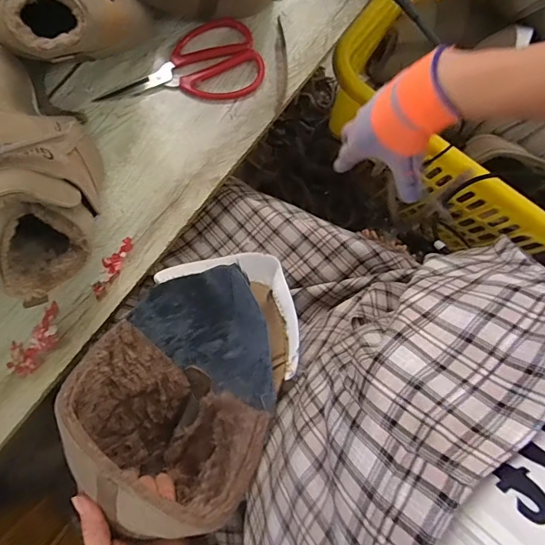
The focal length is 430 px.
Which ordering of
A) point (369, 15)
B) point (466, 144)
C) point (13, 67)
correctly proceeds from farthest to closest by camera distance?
point (466, 144) → point (369, 15) → point (13, 67)

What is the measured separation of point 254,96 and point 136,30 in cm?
14.8

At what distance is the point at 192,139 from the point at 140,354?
230 millimetres

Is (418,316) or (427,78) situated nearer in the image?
(418,316)

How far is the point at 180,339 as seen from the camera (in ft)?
1.35

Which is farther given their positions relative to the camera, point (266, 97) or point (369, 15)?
point (369, 15)

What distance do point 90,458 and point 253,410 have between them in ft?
0.42

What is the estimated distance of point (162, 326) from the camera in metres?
0.41

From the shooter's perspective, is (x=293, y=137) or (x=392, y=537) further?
(x=293, y=137)

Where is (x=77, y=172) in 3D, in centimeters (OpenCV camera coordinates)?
(-17.5, -8.9, 35.7)

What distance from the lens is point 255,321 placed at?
385 millimetres

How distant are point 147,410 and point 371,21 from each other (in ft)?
2.17

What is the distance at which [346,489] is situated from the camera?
232 millimetres

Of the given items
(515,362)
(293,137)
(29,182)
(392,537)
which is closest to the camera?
(392,537)

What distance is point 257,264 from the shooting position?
450 mm

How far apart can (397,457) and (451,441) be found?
0.084 feet

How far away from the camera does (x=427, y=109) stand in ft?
1.13

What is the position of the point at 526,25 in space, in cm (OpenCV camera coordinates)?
(44.2, -43.8, 76.5)

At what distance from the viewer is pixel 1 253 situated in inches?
11.88

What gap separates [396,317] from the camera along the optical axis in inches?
10.77

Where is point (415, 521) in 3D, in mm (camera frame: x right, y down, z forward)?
(57, 102, 198)

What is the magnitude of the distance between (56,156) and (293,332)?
9.80 inches

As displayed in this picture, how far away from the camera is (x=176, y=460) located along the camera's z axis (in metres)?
0.41
